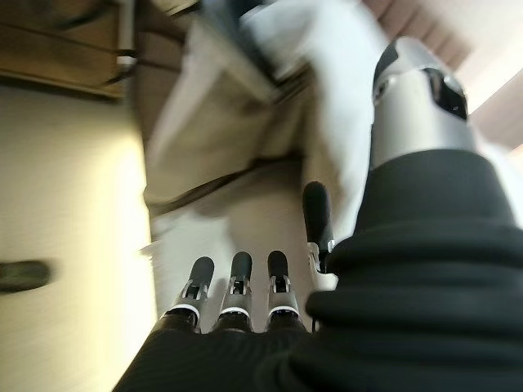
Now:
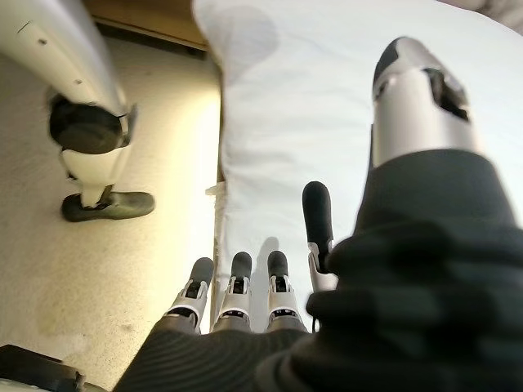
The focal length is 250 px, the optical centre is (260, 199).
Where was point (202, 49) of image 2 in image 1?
[111, 93]
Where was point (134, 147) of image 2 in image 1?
[42, 206]
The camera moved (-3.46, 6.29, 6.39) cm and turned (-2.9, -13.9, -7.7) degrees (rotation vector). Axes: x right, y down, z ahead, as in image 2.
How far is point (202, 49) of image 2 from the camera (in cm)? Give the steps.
Same point in image 1: (111, 93)
Lens distortion: small
Corrected for the turn = (111, 93) rotated by (2.9, 13.9, 7.7) degrees = (196, 75)
Shift in y = 75 - 49 = 26 px
Pixels from centre = 75 - 199 = -124 px
Depth = (focal length * move down - pixels from centre * move ahead) / shift = (250 * 6.29 - (-124) * 6.39) / 26 = (1572.5 - (-792.36)) / 26 = 2364.86 / 26 = 91.0 cm
